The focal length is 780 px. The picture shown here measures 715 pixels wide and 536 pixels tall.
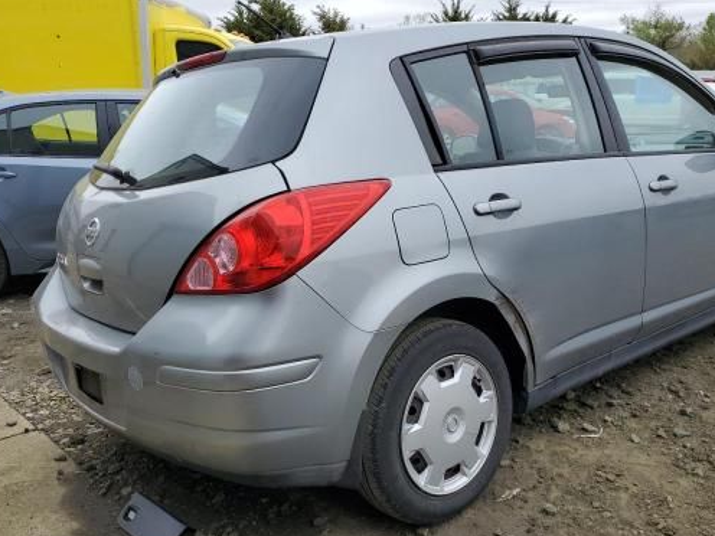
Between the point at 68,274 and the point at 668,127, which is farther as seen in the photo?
the point at 668,127

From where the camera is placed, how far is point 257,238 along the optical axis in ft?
7.09

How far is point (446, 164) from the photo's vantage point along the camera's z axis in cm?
256

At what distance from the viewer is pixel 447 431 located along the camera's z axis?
2.53m

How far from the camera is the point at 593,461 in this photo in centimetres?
297

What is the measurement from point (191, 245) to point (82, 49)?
7.65 metres

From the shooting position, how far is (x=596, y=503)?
2.68m

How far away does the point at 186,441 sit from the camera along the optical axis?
7.37ft

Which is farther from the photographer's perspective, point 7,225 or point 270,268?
point 7,225

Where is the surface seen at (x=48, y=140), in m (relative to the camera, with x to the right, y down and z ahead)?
(-2.24, -0.92, 5.85)

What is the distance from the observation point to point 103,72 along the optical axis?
905 cm

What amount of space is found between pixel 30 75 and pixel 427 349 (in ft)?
26.7

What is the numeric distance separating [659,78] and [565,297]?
1.40 m

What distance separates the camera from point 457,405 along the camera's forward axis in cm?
253

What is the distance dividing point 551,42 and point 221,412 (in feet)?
6.52

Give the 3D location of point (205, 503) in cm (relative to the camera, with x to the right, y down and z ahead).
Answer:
(-55, 85, 283)

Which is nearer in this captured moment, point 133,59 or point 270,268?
point 270,268

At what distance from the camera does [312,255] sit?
2.17 meters

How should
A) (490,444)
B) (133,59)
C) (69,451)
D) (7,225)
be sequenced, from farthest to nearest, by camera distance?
(133,59) > (7,225) > (69,451) > (490,444)

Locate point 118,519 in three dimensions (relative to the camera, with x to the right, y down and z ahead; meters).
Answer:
(-0.83, 0.88, 2.75)

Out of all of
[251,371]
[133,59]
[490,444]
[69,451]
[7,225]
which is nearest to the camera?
[251,371]

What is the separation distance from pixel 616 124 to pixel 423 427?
1592 mm

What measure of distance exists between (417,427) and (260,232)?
80cm
